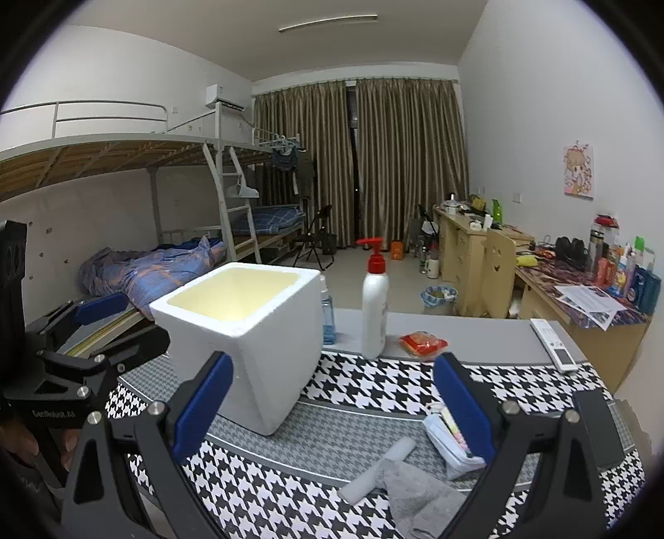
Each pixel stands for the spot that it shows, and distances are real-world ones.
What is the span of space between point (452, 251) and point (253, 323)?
2.538 meters

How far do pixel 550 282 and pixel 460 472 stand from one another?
832 millimetres

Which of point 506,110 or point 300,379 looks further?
point 506,110

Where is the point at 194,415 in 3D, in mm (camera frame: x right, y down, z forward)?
(-48, 46, 70)

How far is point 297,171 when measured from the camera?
10.751 feet

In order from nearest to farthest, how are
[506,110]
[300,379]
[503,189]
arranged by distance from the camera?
[300,379]
[506,110]
[503,189]

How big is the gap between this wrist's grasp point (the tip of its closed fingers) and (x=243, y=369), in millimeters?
132

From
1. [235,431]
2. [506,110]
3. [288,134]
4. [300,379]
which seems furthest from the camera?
[288,134]

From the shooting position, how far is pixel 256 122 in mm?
3537

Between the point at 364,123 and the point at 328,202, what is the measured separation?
4.483 feet

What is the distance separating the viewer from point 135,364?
0.338 ft

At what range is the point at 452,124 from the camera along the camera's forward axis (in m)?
2.852

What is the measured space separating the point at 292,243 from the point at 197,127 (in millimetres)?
2168

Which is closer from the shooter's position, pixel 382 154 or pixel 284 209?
pixel 382 154

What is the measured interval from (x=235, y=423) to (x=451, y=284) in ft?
8.361

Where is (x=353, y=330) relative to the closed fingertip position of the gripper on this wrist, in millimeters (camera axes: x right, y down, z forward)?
(41, 57, 370)

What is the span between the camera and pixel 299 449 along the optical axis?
0.829 feet

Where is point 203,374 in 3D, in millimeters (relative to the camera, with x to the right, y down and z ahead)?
(-51, 37, 88)

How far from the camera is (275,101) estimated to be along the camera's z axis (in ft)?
10.940

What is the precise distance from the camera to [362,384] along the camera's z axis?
35.9cm

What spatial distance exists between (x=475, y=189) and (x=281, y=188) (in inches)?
114.54

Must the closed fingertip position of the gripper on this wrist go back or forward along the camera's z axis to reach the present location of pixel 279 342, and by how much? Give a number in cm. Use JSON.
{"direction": "forward", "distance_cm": 13.8}

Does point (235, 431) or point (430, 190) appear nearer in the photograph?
point (235, 431)

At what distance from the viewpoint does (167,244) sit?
6.874ft

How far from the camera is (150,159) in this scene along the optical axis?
1609 millimetres

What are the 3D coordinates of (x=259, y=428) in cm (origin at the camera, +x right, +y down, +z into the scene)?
(-8.8, 17.6, 26.2)

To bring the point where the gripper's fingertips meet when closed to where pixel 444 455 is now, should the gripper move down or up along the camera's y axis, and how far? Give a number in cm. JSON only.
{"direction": "down", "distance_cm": 14.5}
